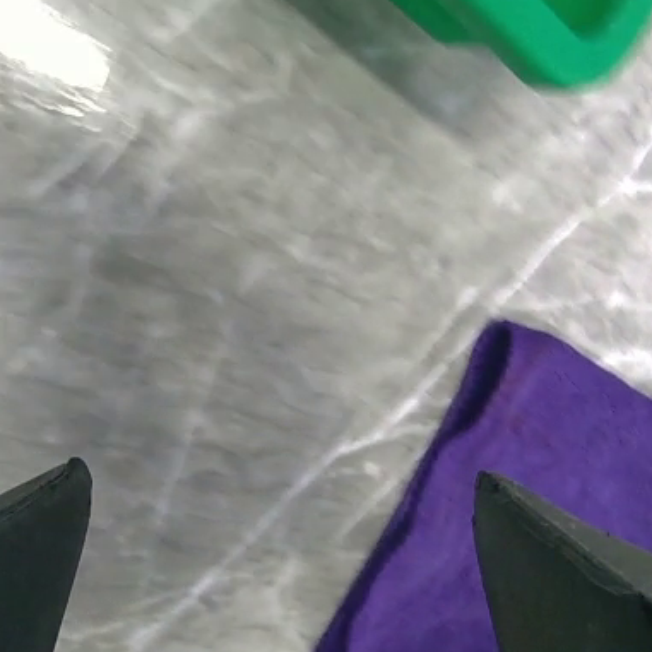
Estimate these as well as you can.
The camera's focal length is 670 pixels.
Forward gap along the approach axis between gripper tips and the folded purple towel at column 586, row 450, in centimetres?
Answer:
8.8 cm from the fingertips.
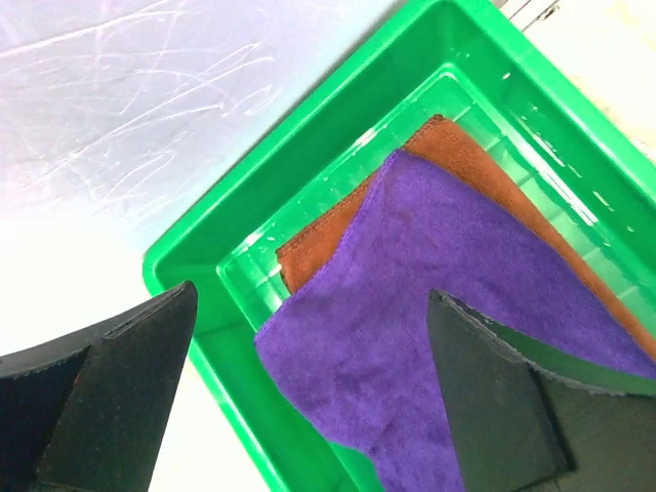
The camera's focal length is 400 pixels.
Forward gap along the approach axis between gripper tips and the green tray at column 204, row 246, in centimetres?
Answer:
9.0 cm from the fingertips.
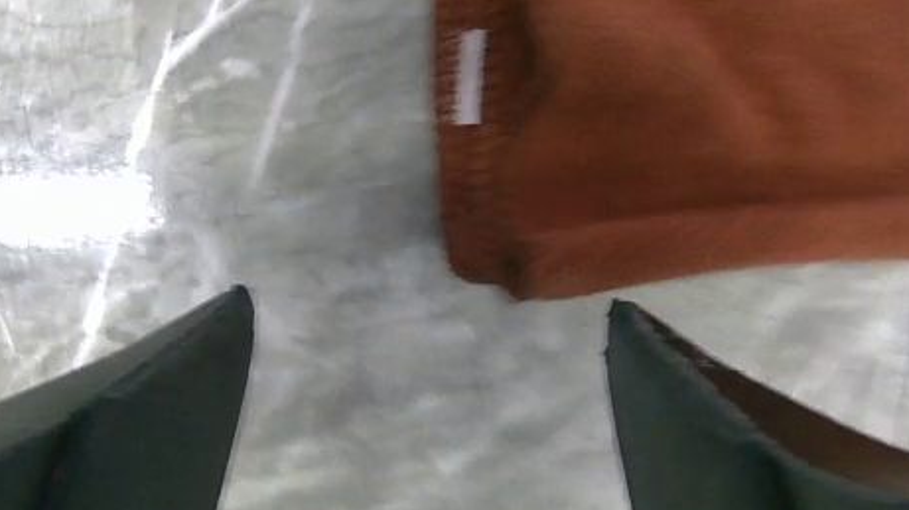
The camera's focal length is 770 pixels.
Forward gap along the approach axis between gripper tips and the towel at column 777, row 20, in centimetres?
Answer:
10.0 cm from the fingertips.
